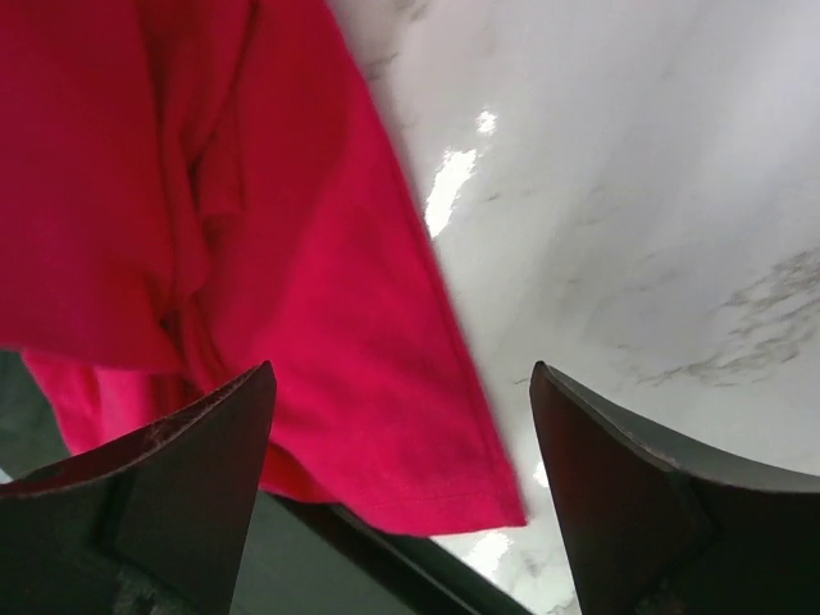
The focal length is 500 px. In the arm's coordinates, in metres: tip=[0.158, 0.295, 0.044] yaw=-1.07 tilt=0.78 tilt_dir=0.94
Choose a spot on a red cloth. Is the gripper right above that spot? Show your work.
Red cloth: pixel (212, 218)
Going straight down, the gripper lands at: (437, 352)
Error right in the picture ≈ -0.089 m
Error up in the picture ≈ 0.048 m
Picture right, in the arm's axes = (cos(yaw), sin(yaw)) = (cos(-1.07), sin(-1.07)) = (0.480, -0.877)
Picture up, in the arm's axes = (-sin(yaw), cos(yaw)) = (0.877, 0.480)
Move = error right · picture right + error up · picture up = -0.089 · (0.480, -0.877) + 0.048 · (0.877, 0.480) = (-0.001, 0.101) m
Goal = tip + move = (0.158, 0.295) + (-0.001, 0.101) = (0.157, 0.396) m
Distance to move = √((-0.001)² + 0.101²) = 0.101 m
Lined up (within 0.02 m)? 0.101 ≥ 0.02, so no
